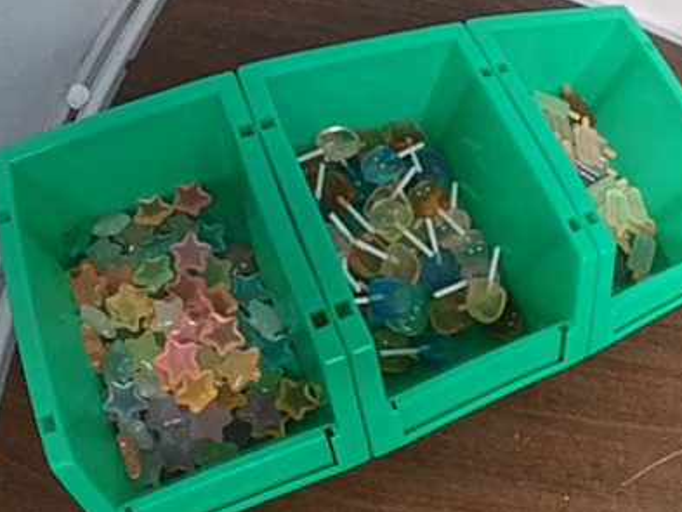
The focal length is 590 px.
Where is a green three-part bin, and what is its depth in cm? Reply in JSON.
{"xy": [231, 132], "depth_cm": 24.1}
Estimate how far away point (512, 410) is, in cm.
30.7
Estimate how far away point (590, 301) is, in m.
0.27
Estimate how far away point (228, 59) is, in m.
0.34
